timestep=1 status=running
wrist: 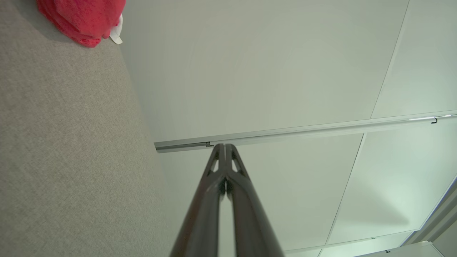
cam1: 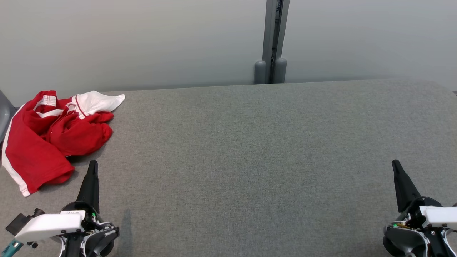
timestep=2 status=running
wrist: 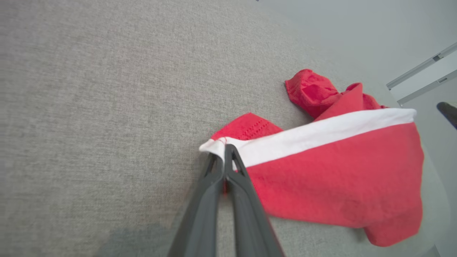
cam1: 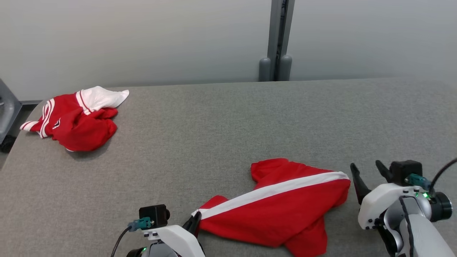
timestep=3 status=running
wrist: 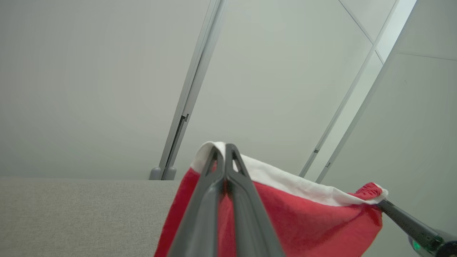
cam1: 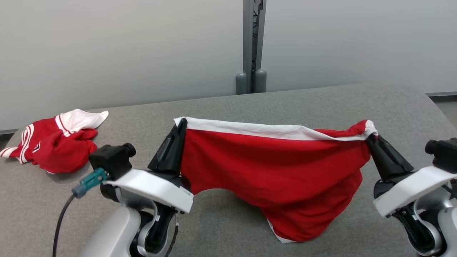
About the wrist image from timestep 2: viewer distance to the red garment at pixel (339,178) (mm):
128
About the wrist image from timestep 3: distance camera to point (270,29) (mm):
691
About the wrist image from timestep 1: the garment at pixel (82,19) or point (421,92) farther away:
point (421,92)
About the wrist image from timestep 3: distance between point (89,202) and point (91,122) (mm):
301
